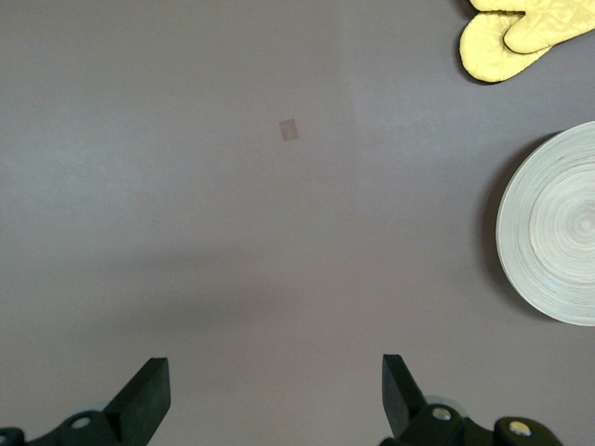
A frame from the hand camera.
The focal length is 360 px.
Taking depth into account, the plate at pixel 558,228 and the spot at pixel 184,25 are 63.1 cm apart.
The distance of the spot at pixel 435,282 from the spot at pixel 566,49 is about 38.8 cm.
From the look of it, the plate at pixel 558,228 is 53.4 cm from the camera.
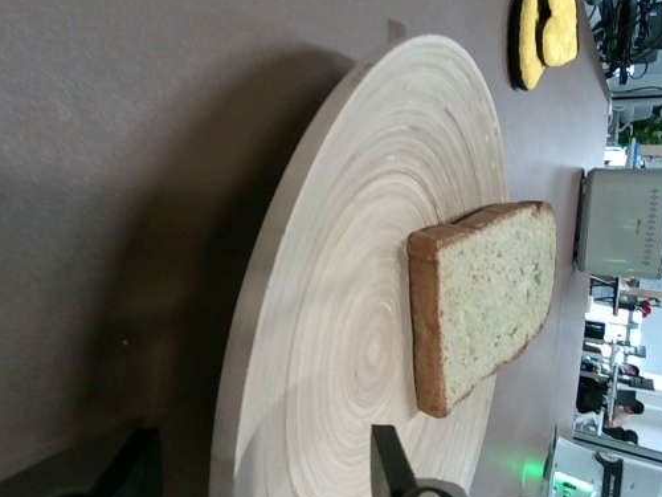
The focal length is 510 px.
Taking depth into account, the bread at pixel 489,294 and the spot at pixel 546,88 are 49.5 cm apart.
The distance of the plate at pixel 375,198 from the spot at pixel 77,58 is about 14.8 cm.
From the look of it, the spot at pixel 546,88 is 71.1 cm from the camera.
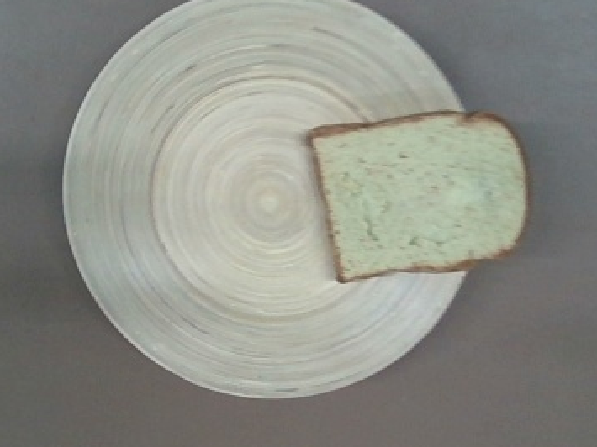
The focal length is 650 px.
Taking depth into account, the bread at pixel 422,195 and the light-wood plate at pixel 214,190 are 15.8 cm apart.
The distance of the spot at pixel 4,158 from the spot at pixel 170,160 is about 13.5 cm.
From the look of it, the bread at pixel 422,195 is 45.3 cm from the camera.
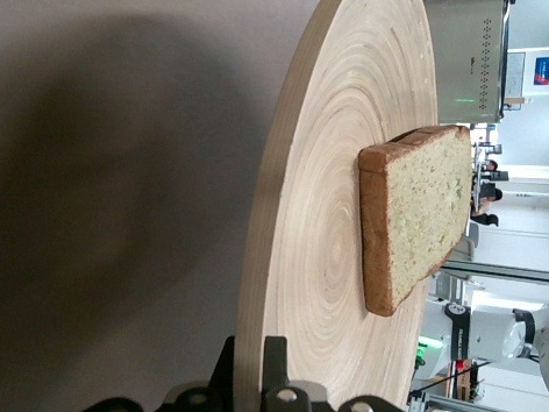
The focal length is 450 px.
Taking depth into account, the plate at pixel 316,246 and the bread at pixel 414,217 are 10.1 cm apart.
The distance of the spot at pixel 339,14 from the spot at pixel 339,6 is about 0.3 cm.
From the look of it, the spot at pixel 339,14 is 15.7 cm from the camera.
